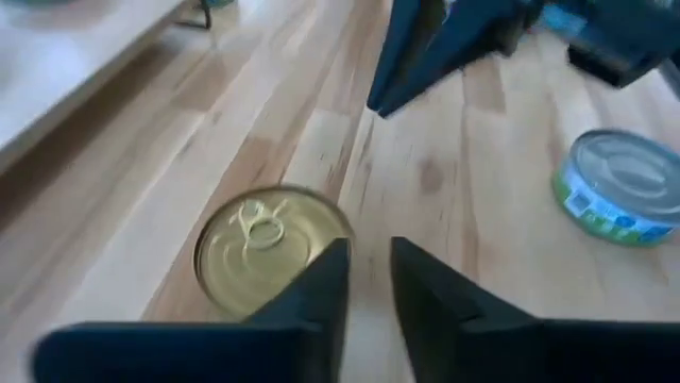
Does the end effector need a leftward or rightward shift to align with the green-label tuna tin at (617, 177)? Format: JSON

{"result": "right"}

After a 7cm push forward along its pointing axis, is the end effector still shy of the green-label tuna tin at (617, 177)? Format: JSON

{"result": true}

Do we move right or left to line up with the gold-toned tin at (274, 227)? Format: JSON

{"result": "left"}

